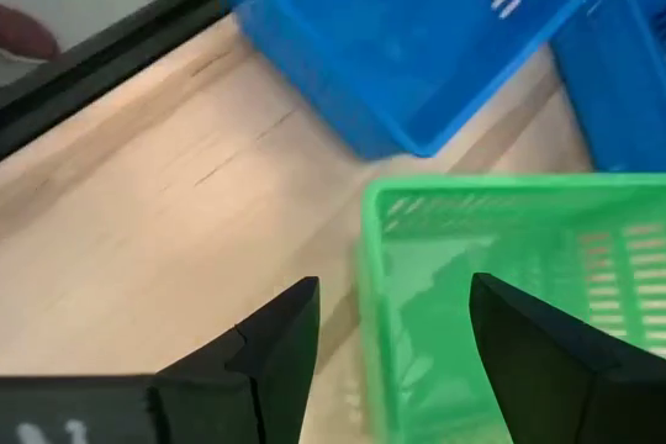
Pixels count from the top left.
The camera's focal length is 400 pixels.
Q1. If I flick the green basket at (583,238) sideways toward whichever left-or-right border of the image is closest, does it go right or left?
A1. Right.

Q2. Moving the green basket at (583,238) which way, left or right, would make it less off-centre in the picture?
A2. Left.

